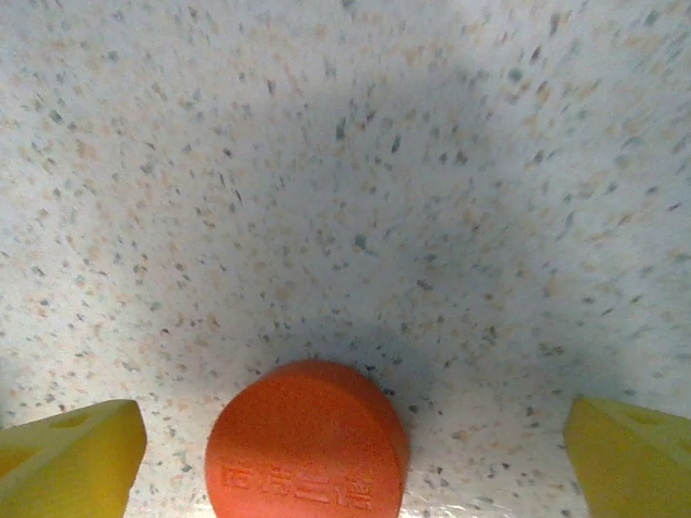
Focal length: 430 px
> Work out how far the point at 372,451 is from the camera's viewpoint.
About 3.9 in from the camera.
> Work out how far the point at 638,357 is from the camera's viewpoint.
About 4.0 in from the camera.
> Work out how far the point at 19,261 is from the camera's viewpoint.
About 5.7 in from the camera.
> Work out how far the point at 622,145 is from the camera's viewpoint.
About 4.1 in from the camera.
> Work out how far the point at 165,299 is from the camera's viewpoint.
About 5.2 in from the camera.
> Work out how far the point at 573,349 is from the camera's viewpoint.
About 4.2 in from the camera.
